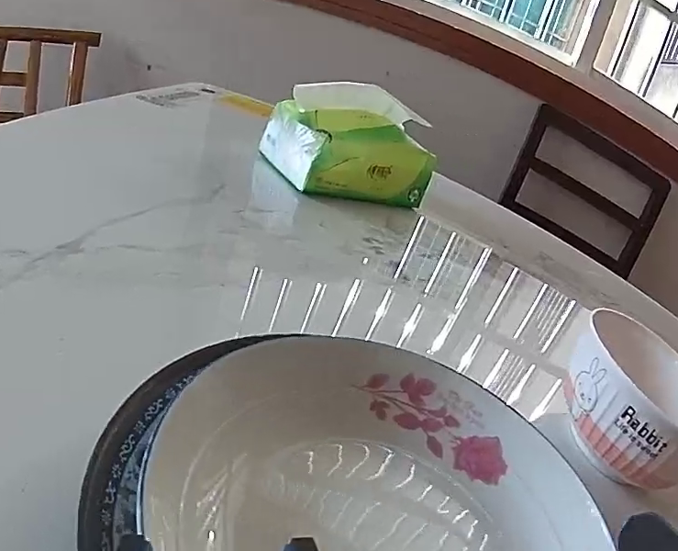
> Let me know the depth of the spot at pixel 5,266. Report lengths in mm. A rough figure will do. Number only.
261
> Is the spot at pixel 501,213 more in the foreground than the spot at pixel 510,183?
Yes.
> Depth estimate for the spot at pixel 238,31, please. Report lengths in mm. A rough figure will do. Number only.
1227
